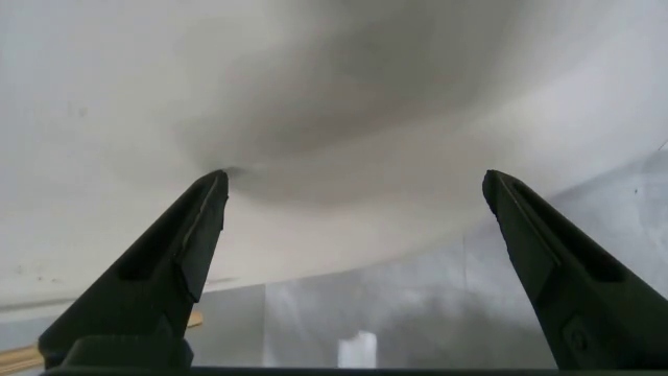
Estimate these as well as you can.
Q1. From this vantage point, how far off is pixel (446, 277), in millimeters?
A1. 693 mm.

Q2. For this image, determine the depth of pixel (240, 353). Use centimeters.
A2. 87.3 cm.

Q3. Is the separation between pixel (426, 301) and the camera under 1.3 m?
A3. Yes.

